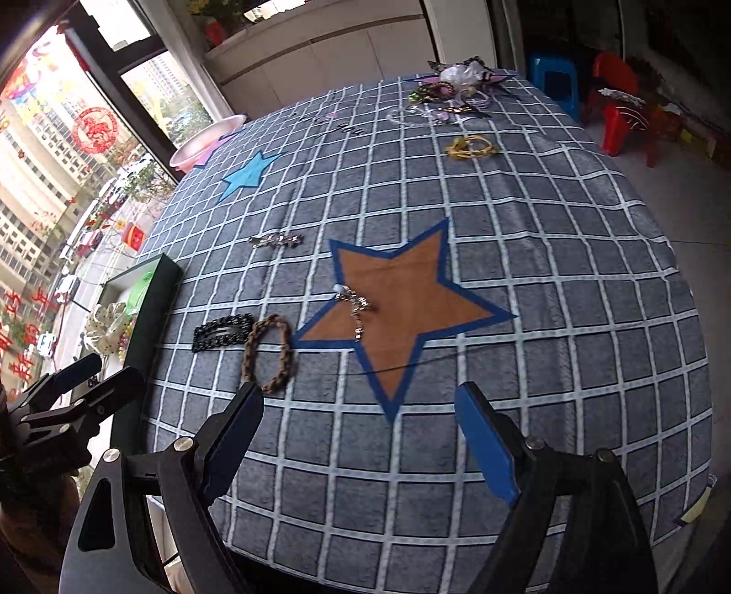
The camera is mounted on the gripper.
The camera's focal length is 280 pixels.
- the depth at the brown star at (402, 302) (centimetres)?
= 20.1
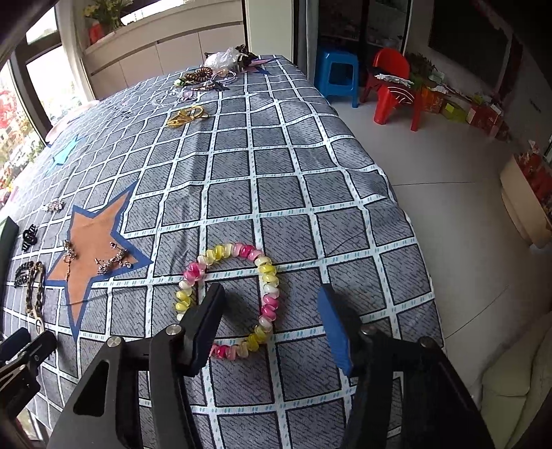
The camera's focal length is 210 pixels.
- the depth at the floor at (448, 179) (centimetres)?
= 97.6
